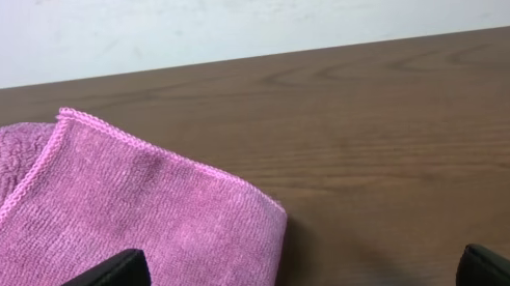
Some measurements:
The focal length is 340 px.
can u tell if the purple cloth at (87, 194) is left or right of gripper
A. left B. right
A
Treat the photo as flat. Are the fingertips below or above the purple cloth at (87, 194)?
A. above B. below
B
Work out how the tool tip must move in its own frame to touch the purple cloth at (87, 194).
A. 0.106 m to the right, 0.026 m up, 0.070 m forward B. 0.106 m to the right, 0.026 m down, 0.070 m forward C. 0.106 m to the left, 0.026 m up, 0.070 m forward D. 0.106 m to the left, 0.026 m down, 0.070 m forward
D
